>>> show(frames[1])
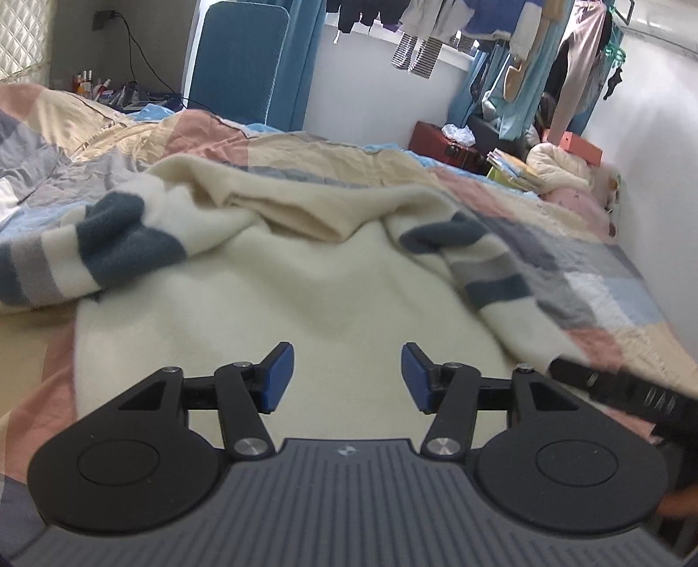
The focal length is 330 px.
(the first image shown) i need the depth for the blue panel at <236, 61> Approx. 107.6cm
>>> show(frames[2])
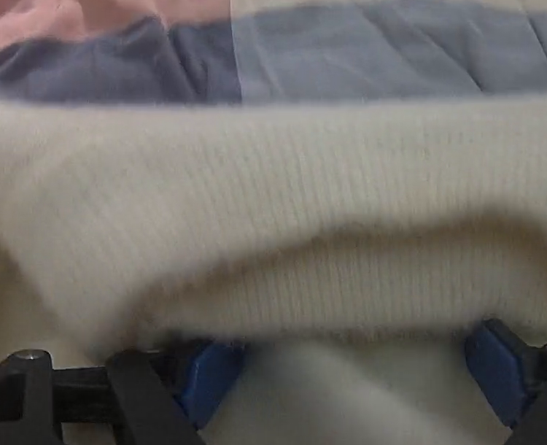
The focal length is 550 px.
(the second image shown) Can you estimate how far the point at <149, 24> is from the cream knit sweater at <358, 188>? Approx. 16.4cm
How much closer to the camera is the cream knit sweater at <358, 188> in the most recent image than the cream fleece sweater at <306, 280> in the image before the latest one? 23.8cm
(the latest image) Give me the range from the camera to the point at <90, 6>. Approx. 23.5cm
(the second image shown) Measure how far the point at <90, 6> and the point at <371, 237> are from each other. Approx. 19.7cm
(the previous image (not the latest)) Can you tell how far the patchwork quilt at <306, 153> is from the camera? Approx. 64.2cm
